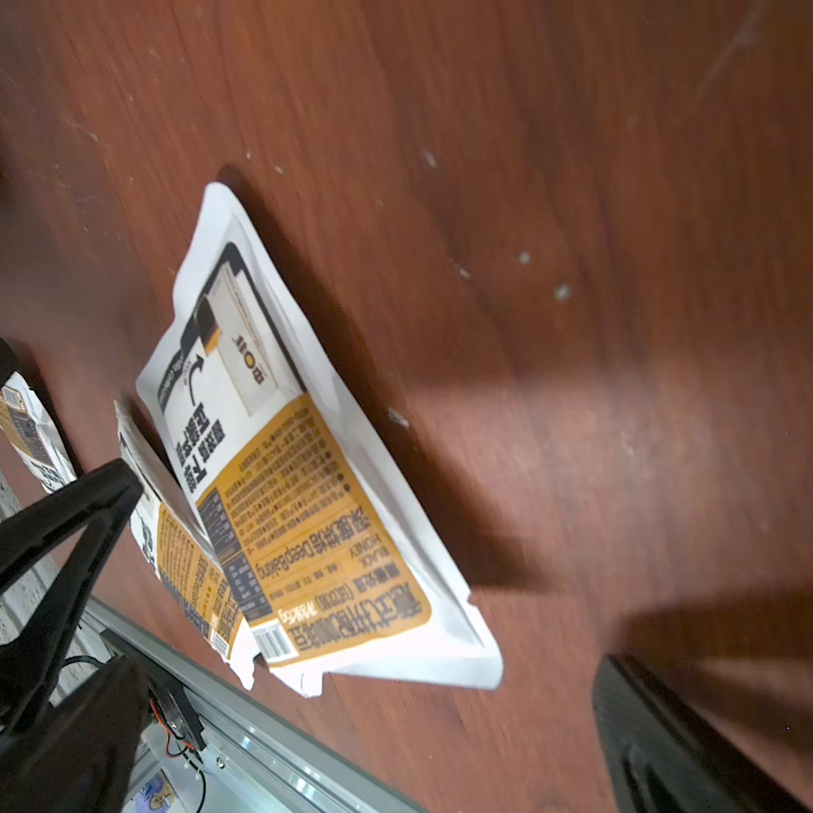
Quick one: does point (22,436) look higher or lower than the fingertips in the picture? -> Point (22,436) is higher in the picture.
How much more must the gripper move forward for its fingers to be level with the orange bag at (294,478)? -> 4.4 centimetres more.
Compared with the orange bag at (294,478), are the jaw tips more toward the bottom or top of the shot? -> The jaw tips are nearer the bottom of the shot than the orange bag at (294,478).
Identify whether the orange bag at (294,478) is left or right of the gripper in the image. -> Left for the orange bag at (294,478).
